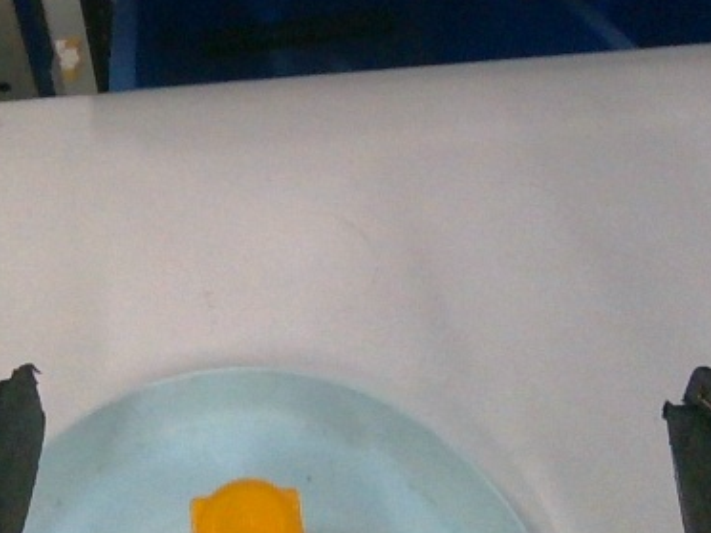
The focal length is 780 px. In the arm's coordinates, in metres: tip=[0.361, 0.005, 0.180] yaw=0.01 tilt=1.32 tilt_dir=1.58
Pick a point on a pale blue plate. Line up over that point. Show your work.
Pale blue plate: at (459, 524)
Spot straight below the gripper: below the image
Offset right in the image ~ 0.048 m
Offset up in the image ~ 0.054 m
Image right, in the arm's axes = (cos(yaw), sin(yaw)) = (cos(0.01), sin(0.01)) = (1.000, 0.010)
Image up, in the arm's axes = (-sin(yaw), cos(yaw)) = (-0.010, 1.000)
Move = offset right * image right + offset up * image up = 0.048 * (1.000, 0.010) + 0.054 * (-0.010, 1.000) = (0.047, 0.054) m
Target = tip + move = (0.361, 0.005) + (0.047, 0.054) = (0.408, 0.059) m
Length of the move = sqrt(0.047**2 + 0.054**2) = 0.072 m
Lined up before the move (within 0.02 m)? 0.072 >= 0.02, so no
